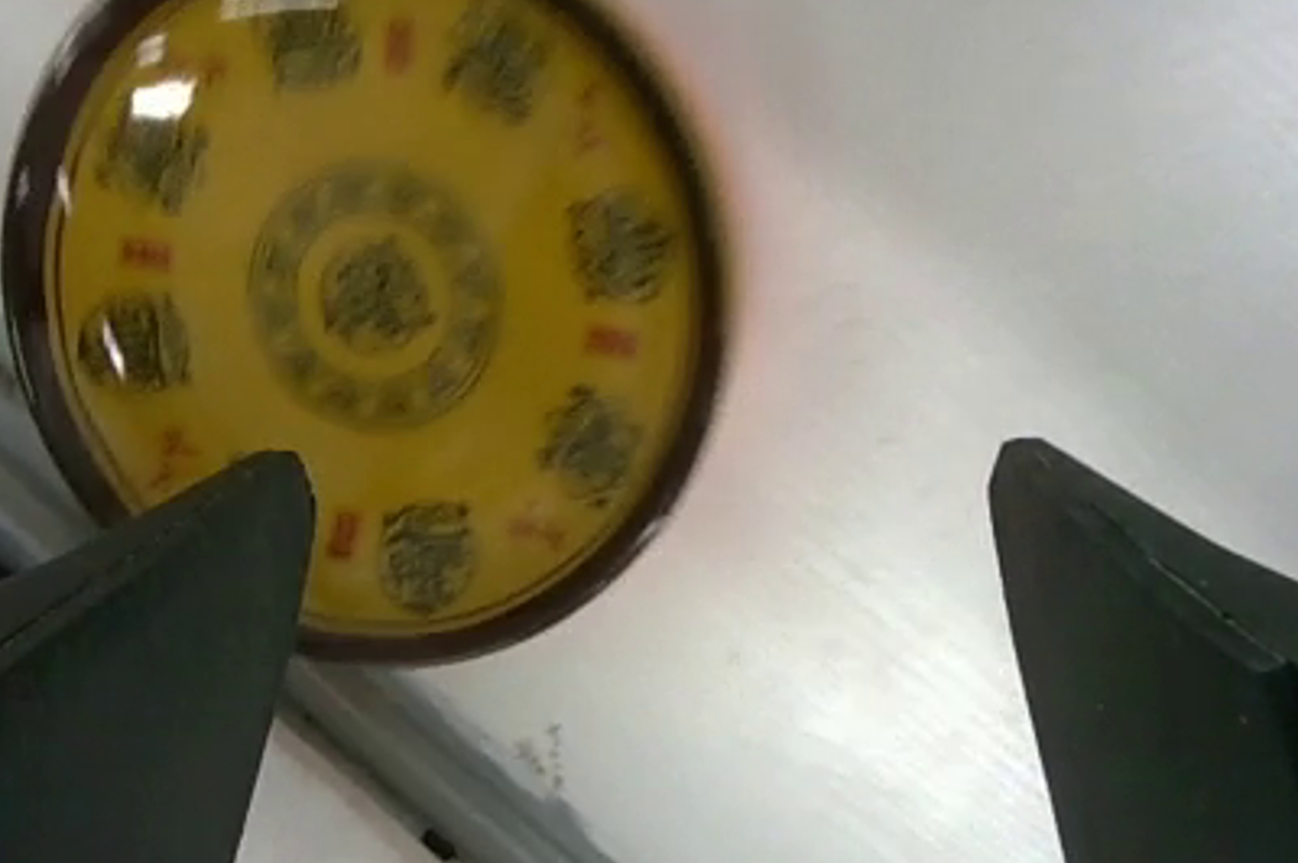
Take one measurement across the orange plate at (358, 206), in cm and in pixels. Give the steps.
Real size ≈ 15.0 cm
Edges: (53, 66), (683, 473)
Size in pixels = sqrt((683 - 53)^2 + (473 - 66)^2) = 750 px
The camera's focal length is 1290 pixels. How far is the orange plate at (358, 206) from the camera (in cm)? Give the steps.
Depth = focal length * real size / size in pixels = 1290 * 15.0 / 750 = 25.8 cm
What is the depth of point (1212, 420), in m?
0.251
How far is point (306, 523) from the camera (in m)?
0.151
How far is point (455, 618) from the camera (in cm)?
25.7
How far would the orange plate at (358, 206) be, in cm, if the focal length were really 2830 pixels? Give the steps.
Depth = focal length * real size / size in pixels = 2830 * 15.0 / 750 = 56.6 cm
